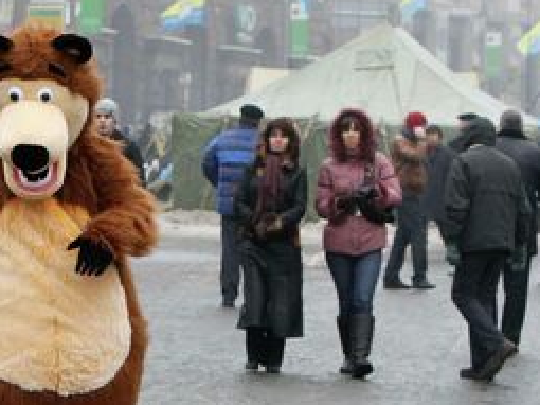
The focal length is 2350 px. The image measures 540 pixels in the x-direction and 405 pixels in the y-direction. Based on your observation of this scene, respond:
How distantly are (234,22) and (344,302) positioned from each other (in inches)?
2265

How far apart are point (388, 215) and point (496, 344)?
3.51 feet

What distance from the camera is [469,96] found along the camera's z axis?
40.5 meters

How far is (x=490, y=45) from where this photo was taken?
245 ft

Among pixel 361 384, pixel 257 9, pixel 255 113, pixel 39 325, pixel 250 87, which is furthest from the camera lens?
pixel 257 9

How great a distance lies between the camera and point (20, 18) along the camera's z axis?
5706cm

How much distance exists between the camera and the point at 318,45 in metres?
79.2

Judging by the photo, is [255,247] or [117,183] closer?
[117,183]

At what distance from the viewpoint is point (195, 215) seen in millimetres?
40071

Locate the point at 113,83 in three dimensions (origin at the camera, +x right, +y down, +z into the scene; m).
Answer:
(-4.30, -3.26, 64.53)

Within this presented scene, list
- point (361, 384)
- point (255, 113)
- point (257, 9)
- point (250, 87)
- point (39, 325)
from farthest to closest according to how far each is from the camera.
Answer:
1. point (257, 9)
2. point (250, 87)
3. point (255, 113)
4. point (361, 384)
5. point (39, 325)

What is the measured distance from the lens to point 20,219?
7.74 meters

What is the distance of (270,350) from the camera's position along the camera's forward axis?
569 inches

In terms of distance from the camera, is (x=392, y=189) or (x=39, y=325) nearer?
(x=39, y=325)

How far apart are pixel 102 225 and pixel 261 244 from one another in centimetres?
680

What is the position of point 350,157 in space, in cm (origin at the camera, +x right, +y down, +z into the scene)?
(50, -28, 1474)

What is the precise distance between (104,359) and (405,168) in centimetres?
1659

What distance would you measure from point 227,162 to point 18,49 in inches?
413

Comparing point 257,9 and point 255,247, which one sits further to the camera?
point 257,9

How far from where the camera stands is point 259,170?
14635 mm

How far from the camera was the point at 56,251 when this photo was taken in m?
7.71

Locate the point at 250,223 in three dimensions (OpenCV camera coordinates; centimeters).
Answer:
(-12, 13, 1448)

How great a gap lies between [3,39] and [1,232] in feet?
2.14
